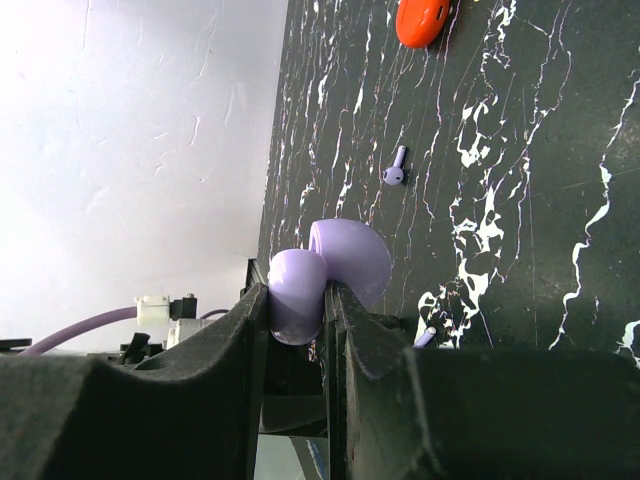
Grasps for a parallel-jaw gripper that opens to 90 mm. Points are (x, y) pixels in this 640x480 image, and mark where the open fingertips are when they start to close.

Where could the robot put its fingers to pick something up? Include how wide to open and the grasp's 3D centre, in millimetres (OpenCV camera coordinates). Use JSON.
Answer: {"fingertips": [[381, 181], [419, 165]], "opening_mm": 57, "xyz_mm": [65, -58, 325]}

